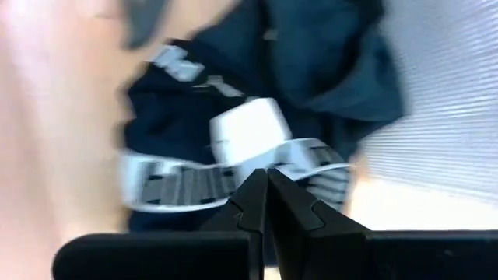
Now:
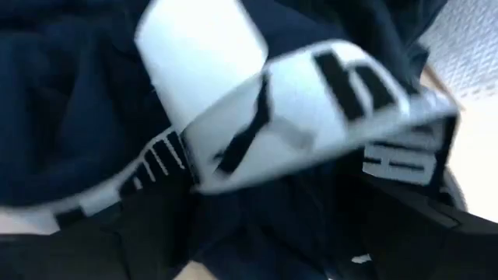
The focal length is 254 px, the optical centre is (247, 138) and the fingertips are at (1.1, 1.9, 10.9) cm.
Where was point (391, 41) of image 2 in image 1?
[339, 140]
